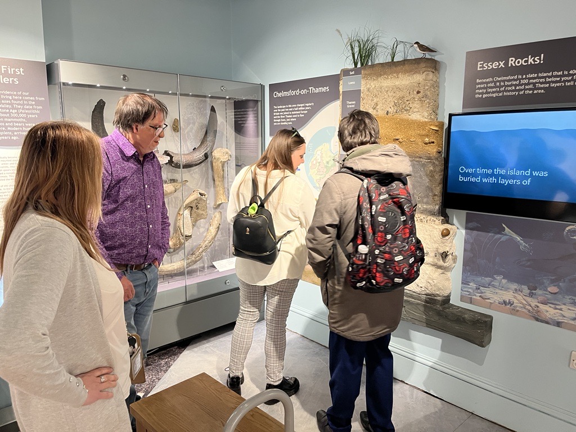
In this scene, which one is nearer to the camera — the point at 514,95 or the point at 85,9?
the point at 514,95

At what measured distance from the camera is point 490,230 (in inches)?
92.4

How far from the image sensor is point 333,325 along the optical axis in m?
2.04

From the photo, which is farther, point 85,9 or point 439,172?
point 85,9

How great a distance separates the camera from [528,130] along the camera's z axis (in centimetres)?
208

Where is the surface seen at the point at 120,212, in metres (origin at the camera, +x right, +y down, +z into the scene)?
(-0.83, -0.02, 2.12)

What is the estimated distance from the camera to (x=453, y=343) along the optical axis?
2568 millimetres

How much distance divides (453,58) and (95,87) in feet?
7.09

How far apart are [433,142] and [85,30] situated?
250cm

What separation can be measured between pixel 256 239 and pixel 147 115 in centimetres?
82

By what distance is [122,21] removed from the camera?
10.6 ft

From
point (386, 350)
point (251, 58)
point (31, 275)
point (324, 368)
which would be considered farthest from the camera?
point (251, 58)

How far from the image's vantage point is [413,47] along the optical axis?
2.57m

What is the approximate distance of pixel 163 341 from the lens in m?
3.14

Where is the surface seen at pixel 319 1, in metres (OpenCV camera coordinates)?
(0.23, -1.55, 3.09)

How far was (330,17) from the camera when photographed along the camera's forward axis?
3.04 metres

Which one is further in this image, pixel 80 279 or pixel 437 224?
pixel 437 224

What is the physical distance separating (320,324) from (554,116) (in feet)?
7.03

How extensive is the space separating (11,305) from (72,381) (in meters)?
0.26

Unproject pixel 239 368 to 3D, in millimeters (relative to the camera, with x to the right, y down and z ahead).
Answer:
(-292, 916, 2576)

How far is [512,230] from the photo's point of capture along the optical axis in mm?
2260

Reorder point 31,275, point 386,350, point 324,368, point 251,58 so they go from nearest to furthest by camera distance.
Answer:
point 31,275 → point 386,350 → point 324,368 → point 251,58

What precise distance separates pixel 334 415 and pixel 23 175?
178 centimetres
